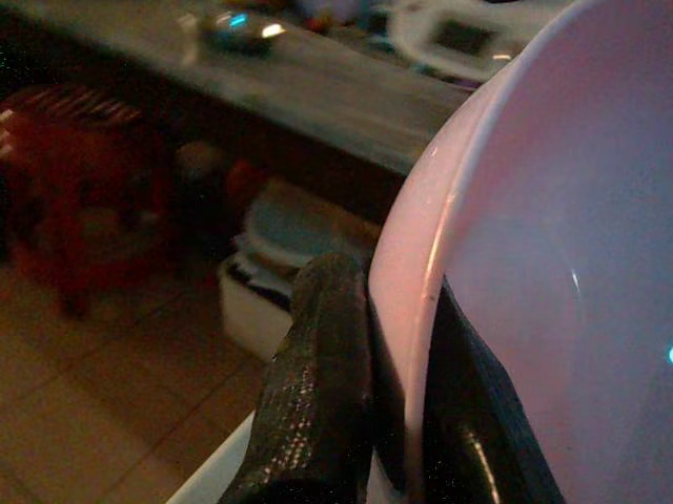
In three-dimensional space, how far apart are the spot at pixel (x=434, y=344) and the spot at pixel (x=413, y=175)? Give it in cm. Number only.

3.9

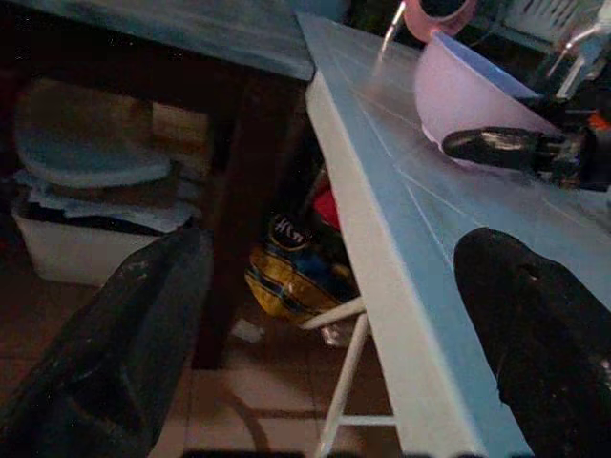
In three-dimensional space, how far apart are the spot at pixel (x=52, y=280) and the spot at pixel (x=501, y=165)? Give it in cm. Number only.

92.4

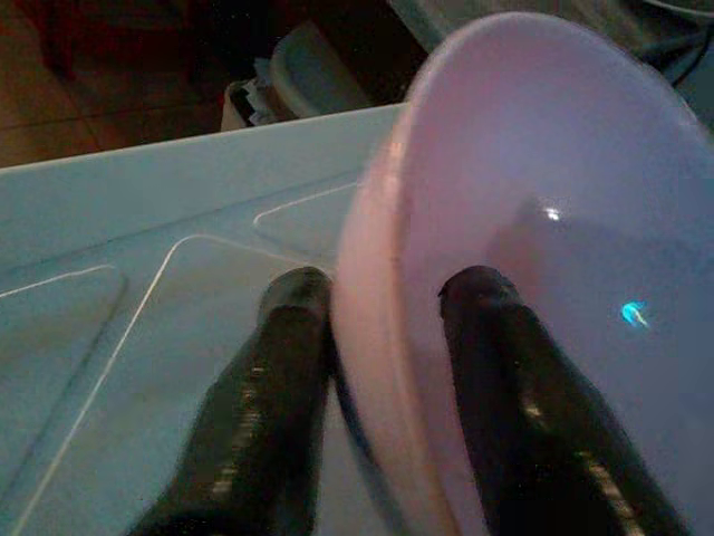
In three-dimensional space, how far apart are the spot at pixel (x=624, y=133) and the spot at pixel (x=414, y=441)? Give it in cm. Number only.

13.3

